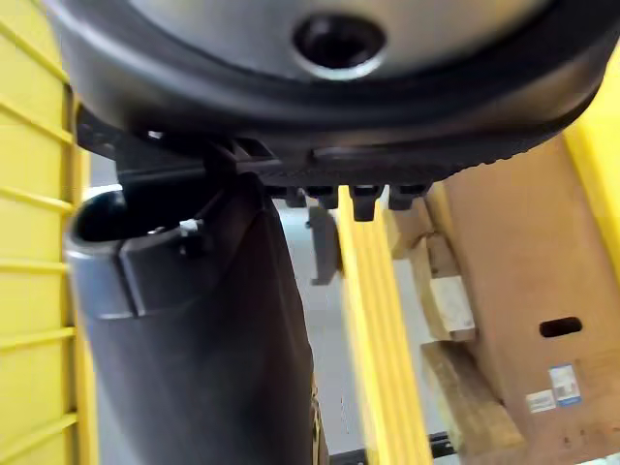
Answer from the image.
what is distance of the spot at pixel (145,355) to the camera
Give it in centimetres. 5.1cm
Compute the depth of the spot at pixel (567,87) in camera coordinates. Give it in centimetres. 5.1cm
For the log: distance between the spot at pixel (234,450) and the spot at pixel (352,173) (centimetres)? 6.7cm
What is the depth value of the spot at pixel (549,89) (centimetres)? 5.0cm
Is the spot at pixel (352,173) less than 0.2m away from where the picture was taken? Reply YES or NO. YES
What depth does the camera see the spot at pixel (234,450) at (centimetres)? 6.1cm
